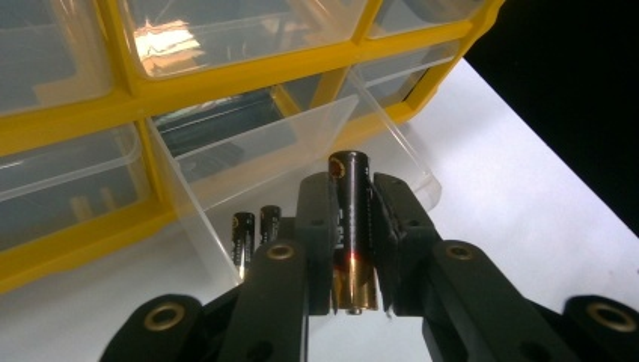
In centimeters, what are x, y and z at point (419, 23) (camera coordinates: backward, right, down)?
(-21.0, 6.5, -10.2)

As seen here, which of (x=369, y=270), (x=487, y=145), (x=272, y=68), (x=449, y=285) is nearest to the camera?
(x=449, y=285)

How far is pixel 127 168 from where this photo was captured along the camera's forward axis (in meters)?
0.169

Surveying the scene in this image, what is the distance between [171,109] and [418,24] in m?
0.161

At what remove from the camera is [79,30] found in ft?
0.341

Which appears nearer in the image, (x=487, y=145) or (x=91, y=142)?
(x=91, y=142)

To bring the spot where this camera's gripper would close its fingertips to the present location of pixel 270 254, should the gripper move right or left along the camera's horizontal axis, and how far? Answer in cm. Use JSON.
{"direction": "left", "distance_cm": 2.0}

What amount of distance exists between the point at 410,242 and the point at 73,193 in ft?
0.557

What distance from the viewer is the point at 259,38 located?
15.4 centimetres

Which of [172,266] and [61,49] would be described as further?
[172,266]

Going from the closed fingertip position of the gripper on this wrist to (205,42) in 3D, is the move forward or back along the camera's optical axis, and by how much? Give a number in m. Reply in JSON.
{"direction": "forward", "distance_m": 0.025}

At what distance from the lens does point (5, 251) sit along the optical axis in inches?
6.65

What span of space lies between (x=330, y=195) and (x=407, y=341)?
19.7 centimetres

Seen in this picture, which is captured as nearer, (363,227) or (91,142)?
(363,227)

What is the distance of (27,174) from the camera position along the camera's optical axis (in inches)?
4.85

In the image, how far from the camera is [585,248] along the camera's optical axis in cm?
33.7

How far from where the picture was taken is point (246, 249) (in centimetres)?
19.7

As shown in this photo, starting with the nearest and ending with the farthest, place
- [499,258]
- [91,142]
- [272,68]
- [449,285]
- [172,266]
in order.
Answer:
1. [449,285]
2. [91,142]
3. [272,68]
4. [172,266]
5. [499,258]

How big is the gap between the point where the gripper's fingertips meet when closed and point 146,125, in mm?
96

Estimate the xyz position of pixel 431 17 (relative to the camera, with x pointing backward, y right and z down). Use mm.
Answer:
(-216, 74, -109)

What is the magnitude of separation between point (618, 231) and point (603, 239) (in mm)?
30

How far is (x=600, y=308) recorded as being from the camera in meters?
0.057

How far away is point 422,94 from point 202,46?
22.6cm

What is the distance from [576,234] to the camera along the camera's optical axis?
34.3cm

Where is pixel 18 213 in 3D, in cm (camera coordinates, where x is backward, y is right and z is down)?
(-15.3, -14.1, 1.5)

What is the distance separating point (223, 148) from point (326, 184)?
8.9cm

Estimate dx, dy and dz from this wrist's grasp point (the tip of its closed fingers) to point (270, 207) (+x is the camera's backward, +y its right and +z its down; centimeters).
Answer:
(-9.8, -4.1, 0.9)
